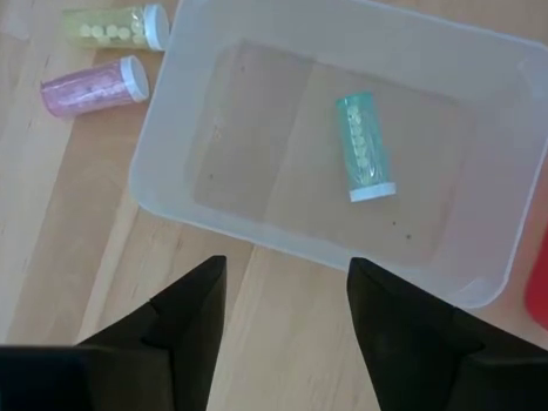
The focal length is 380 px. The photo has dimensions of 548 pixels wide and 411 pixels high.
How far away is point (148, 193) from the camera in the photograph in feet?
0.637

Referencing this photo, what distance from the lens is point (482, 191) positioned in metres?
0.225

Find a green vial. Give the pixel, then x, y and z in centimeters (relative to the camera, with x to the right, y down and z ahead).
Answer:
(363, 145), at (5.2, -3.5, 22.7)

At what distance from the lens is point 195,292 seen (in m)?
0.080

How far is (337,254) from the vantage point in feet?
0.803

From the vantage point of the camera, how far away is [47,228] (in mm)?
246

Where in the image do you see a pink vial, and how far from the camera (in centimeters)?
(95, 86), 23.1 centimeters

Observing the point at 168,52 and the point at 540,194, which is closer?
the point at 168,52

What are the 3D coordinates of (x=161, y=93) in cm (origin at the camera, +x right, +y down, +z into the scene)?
(-5.8, -5.8, 19.3)

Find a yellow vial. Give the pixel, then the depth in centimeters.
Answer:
[116, 26], 23.7 centimeters

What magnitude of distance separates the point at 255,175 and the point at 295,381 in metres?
0.135

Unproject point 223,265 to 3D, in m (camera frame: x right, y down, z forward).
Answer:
(-0.014, 0.016, 0.101)

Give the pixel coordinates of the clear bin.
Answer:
(169,160)

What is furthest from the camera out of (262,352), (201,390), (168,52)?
(262,352)

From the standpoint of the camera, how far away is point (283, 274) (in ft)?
0.803

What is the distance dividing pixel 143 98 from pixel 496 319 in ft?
0.866

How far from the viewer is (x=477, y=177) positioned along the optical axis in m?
0.237

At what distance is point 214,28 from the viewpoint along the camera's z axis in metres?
0.233

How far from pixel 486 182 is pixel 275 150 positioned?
125 mm

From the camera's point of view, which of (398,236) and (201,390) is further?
(398,236)

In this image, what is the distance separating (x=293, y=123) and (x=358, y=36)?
6.2 centimetres
